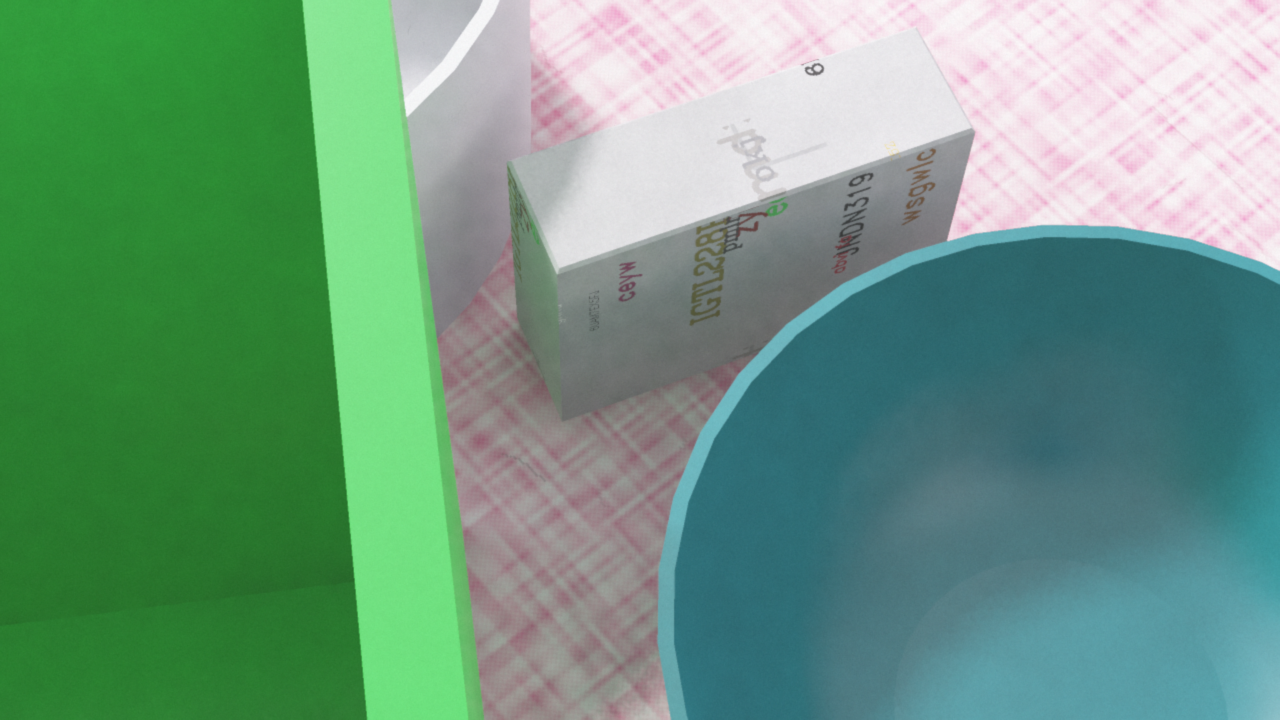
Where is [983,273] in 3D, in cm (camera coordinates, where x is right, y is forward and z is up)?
(7.1, 46.6, 1.8)

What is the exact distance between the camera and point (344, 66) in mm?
284

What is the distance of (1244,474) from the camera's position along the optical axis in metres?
0.48

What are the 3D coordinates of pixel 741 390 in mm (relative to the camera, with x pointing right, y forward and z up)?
(20, 444, -6)

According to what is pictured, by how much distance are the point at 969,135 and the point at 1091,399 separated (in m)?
0.07

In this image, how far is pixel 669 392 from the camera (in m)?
0.51

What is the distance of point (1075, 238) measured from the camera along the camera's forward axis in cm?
46.2

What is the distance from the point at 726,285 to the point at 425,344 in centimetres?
21.9

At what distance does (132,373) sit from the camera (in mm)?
391

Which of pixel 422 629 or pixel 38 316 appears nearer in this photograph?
pixel 422 629

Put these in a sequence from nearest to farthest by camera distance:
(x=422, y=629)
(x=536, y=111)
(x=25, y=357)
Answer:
(x=422, y=629)
(x=25, y=357)
(x=536, y=111)

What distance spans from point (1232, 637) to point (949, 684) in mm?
61

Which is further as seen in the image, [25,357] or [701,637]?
[701,637]

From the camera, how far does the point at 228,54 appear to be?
315 mm

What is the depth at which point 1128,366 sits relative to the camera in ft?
1.58

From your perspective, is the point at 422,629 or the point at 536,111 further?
the point at 536,111

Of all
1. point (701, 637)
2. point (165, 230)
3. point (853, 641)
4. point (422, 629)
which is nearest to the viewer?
point (422, 629)

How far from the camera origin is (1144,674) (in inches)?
18.75

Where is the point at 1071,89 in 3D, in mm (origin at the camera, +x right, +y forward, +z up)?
(105, 551, 66)

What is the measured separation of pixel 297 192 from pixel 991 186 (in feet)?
0.77

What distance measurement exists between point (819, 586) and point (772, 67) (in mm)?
142

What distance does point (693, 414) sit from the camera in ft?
1.67

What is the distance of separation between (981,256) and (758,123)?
0.174ft
